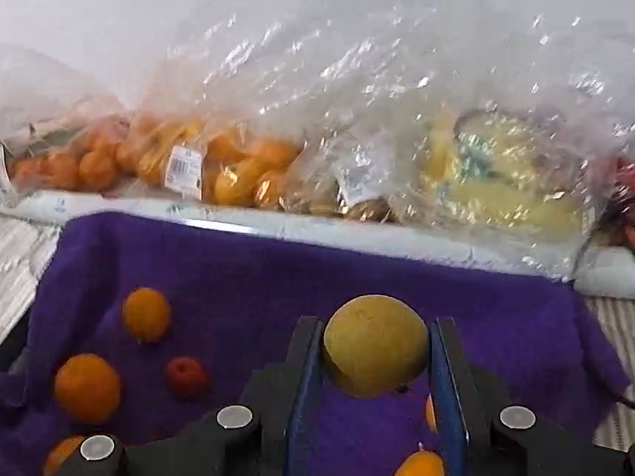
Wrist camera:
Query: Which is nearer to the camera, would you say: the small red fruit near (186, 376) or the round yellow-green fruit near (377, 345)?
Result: the round yellow-green fruit
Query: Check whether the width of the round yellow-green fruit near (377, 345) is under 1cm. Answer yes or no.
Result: no
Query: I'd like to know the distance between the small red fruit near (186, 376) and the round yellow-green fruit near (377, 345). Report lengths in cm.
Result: ~16.3cm
